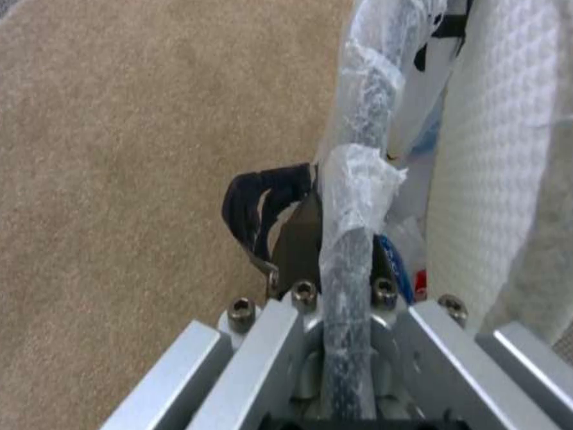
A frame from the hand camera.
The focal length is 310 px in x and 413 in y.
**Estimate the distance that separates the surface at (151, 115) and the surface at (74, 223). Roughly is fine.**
125 mm

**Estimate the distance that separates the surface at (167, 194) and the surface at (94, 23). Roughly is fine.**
191 mm

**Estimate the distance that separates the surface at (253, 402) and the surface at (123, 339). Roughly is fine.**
303 mm

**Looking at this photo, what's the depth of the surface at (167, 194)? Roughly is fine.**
366 mm

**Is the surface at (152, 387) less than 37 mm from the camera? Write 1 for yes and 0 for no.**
0

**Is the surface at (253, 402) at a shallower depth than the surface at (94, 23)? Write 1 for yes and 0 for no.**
1

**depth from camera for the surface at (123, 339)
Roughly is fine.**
317 mm

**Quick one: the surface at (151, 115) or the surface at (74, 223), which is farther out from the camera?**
The surface at (151, 115)

